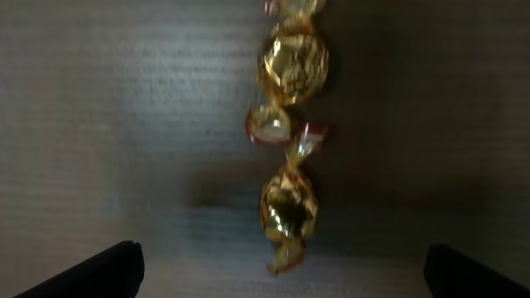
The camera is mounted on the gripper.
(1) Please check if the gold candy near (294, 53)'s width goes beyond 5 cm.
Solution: No
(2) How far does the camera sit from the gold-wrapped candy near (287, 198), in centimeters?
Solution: It's 10.4 cm away.
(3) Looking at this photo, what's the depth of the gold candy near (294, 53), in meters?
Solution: 0.092 m, roughly.
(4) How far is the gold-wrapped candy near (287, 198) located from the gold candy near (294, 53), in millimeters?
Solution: Somewhere around 48 mm.
